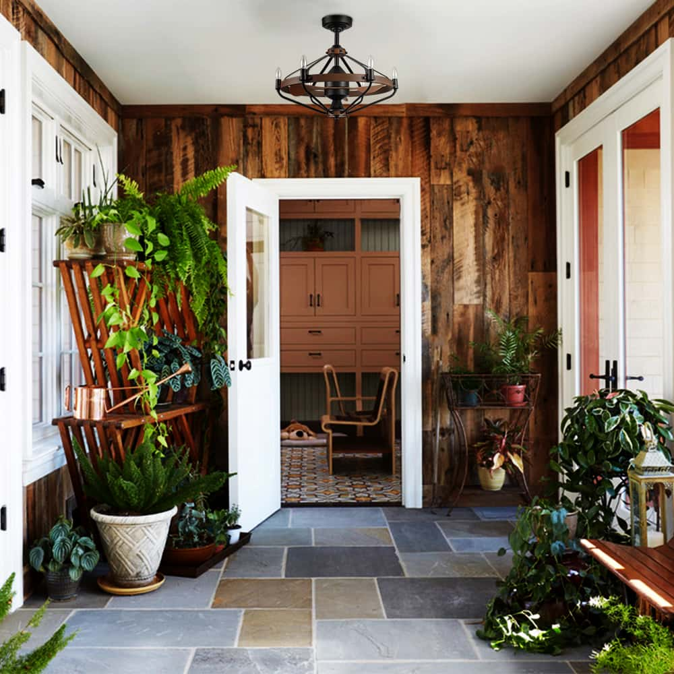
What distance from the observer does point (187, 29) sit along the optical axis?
3.50 metres

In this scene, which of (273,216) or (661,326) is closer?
(661,326)

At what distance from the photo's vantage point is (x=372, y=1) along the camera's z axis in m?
3.17

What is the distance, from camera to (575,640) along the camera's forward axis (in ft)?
8.71

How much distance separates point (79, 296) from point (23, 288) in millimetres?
385

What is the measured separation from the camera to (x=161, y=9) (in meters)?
3.26

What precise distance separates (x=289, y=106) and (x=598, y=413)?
2.84m

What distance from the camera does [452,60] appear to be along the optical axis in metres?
3.94

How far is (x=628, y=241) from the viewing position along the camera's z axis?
3639mm

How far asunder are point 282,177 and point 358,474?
2.60 m

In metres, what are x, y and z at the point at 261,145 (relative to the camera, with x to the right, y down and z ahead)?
(-0.49, -1.25, 4.72)

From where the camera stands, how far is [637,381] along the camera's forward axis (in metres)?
3.54

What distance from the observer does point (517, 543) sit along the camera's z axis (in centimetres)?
278

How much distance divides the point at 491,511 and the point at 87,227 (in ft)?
9.90

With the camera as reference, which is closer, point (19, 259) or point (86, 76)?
point (19, 259)

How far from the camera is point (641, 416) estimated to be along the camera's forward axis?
2922mm

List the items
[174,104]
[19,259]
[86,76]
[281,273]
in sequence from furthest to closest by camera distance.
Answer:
[281,273] > [174,104] > [86,76] > [19,259]

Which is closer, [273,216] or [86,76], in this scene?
[86,76]

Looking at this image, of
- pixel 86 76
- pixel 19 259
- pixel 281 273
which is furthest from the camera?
pixel 281 273

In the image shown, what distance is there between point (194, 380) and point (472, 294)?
1.95m

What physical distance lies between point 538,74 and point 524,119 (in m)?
0.60

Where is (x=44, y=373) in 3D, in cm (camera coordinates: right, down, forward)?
(-148, 19, 365)

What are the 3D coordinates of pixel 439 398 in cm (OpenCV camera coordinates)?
(68, 41, 479)
